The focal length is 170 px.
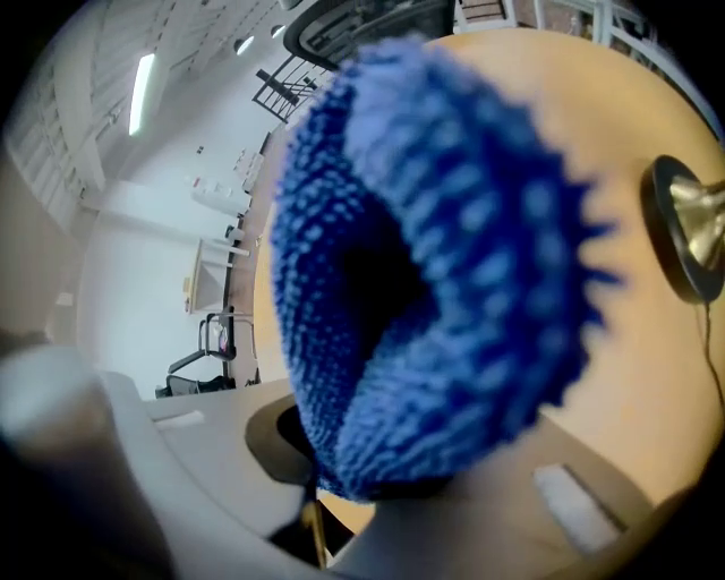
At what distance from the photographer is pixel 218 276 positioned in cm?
243.8

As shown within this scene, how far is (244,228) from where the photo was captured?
2617 millimetres

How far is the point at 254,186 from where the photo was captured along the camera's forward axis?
8.981 ft

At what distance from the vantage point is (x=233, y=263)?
2.640m

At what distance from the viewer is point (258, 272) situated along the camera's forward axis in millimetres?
328

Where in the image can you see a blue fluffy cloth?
(431,262)

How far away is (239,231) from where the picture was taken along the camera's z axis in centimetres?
251.5

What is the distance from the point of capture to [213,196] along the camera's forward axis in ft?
6.960

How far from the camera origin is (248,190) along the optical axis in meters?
2.774

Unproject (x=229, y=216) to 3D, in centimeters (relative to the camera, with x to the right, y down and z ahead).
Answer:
(-251.8, -127.1, 258.9)
